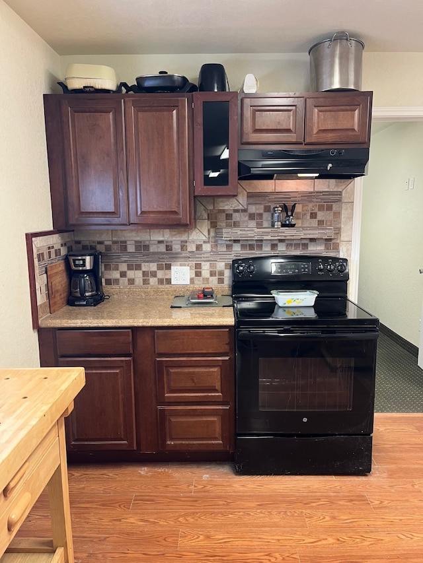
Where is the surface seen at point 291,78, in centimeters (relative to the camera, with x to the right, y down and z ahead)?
(51, -129, 261)

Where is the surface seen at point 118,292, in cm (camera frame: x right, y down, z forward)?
(-63, 8, 277)

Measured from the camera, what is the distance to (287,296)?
245 centimetres

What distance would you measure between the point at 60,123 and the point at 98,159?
286 millimetres

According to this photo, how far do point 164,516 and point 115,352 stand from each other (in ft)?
2.80

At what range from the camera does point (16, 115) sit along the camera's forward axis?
201cm

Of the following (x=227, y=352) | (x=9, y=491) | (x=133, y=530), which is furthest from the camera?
(x=227, y=352)

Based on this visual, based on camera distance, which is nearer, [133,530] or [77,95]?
[133,530]

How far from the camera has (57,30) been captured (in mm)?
2207

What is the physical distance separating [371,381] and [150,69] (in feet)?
7.49

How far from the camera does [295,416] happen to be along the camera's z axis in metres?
2.25

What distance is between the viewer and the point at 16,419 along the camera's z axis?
1080 millimetres

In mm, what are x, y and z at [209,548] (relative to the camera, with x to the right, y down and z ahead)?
(-10, 1170, 1799)

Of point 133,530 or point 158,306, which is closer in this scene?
point 133,530

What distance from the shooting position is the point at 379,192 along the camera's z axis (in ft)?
15.2

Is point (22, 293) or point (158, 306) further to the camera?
point (158, 306)

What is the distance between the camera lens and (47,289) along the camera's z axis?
7.59 ft

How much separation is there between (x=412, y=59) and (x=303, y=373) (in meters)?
2.08

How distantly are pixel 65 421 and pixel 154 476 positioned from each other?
1.92 ft

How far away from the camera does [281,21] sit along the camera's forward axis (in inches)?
83.5

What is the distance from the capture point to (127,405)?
229cm

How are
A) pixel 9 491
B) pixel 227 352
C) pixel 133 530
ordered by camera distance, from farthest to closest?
pixel 227 352, pixel 133 530, pixel 9 491

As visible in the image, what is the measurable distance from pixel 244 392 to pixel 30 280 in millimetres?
1280
